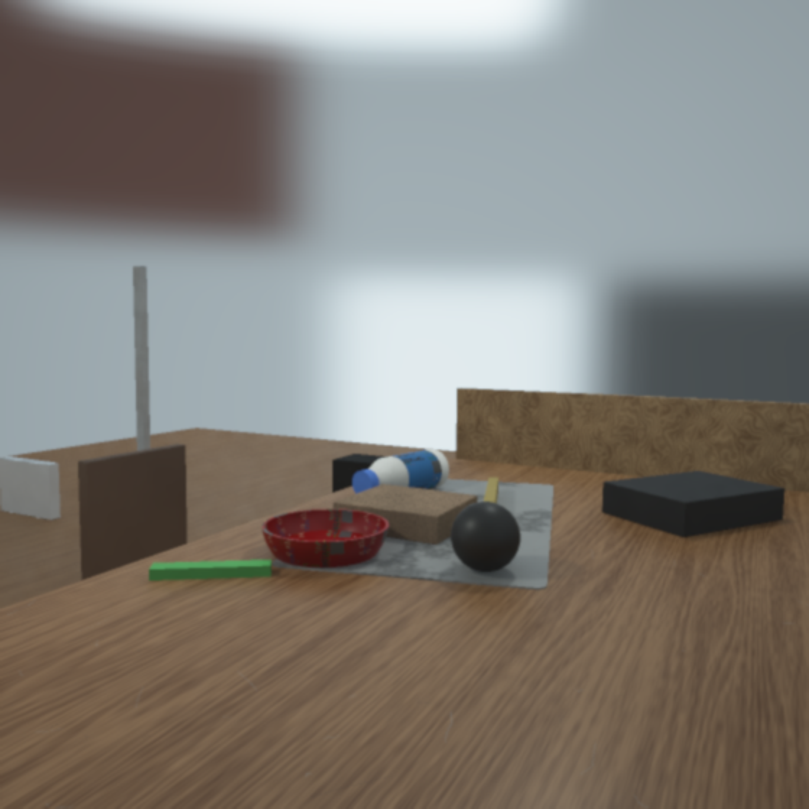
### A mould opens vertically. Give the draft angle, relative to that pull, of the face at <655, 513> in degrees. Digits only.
0

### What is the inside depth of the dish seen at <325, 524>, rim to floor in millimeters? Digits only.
19

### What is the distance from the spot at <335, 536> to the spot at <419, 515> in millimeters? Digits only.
80

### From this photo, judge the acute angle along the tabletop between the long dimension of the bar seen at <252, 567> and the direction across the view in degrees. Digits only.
8

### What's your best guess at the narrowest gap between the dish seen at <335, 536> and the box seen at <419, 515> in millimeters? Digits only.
10

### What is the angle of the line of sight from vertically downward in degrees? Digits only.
85

